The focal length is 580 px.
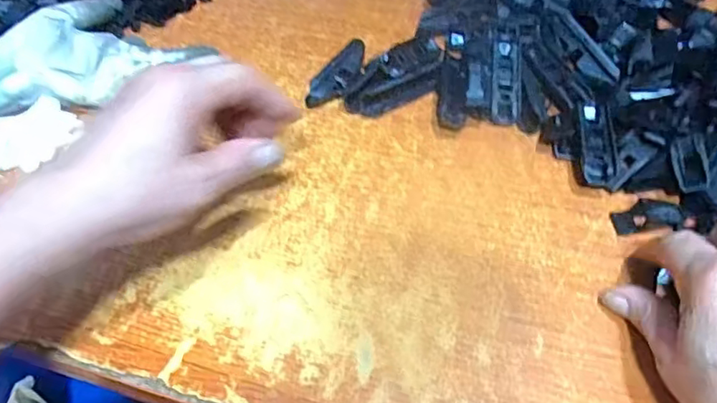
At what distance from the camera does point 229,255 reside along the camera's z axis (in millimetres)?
357

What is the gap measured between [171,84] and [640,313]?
0.863ft

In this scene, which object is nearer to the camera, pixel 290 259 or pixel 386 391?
pixel 386 391

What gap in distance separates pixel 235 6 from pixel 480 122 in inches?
10.28

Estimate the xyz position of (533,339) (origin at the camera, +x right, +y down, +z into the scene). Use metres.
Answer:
(0.096, 0.076, 0.316)

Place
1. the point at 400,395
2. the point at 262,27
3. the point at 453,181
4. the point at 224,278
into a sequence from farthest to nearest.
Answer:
the point at 262,27 > the point at 453,181 > the point at 224,278 > the point at 400,395

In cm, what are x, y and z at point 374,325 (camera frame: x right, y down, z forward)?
(0.9, 7.0, 32.6)

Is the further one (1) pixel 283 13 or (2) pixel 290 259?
(1) pixel 283 13

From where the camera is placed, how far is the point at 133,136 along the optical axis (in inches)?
10.18

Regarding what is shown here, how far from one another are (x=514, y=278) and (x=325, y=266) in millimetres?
113

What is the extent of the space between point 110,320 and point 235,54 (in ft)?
0.822

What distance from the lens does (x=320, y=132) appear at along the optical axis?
16.76 inches

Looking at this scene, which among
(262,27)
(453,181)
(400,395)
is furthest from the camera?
(262,27)

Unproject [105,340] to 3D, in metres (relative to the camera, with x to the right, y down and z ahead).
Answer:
(-0.142, 0.078, 0.323)

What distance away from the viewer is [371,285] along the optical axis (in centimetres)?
34.2

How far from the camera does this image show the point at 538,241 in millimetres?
358

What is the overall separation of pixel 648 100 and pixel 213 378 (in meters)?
0.352

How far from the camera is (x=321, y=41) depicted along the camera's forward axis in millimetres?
497

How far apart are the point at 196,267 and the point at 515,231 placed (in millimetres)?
200

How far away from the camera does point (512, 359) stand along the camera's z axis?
1.016ft

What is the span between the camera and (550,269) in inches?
13.57

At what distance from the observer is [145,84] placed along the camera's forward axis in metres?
0.267

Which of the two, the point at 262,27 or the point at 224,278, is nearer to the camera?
the point at 224,278
